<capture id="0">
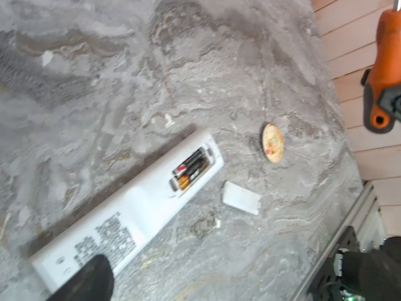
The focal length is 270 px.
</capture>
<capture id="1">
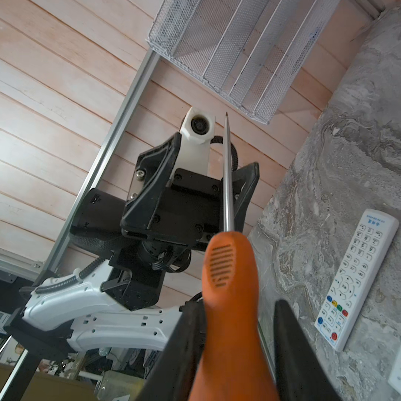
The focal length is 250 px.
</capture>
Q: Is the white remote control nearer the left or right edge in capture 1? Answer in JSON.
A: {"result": "right"}
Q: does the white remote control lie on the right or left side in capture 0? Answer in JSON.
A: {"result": "left"}
